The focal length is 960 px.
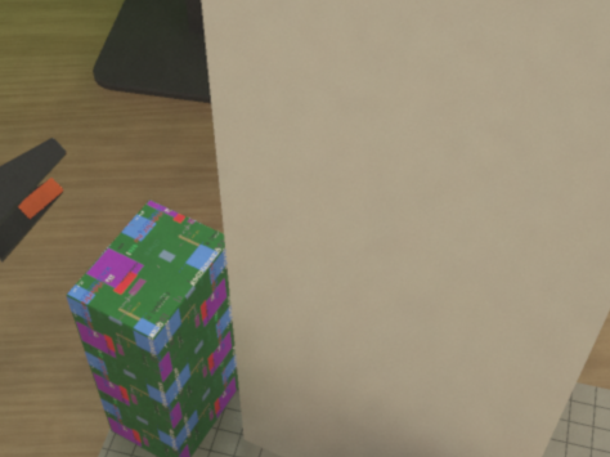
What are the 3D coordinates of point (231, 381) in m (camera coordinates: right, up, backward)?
(-0.056, -0.116, -0.720)

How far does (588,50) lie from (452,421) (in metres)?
0.286

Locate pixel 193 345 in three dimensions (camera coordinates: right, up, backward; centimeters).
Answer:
(-7.2, -7.6, -62.2)

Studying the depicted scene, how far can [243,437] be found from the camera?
71.4 centimetres

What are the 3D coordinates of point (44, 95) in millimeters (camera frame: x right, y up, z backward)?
(-258, 131, -949)

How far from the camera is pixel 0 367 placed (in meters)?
0.756

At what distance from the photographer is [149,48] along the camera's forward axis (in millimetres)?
979

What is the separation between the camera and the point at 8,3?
3.407 feet

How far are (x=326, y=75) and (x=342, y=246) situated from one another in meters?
0.111

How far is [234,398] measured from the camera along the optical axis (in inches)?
29.10

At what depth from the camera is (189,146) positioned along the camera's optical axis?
90.8 centimetres

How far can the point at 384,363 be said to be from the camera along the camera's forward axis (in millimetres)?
546

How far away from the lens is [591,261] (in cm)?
40.8

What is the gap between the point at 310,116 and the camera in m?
0.422
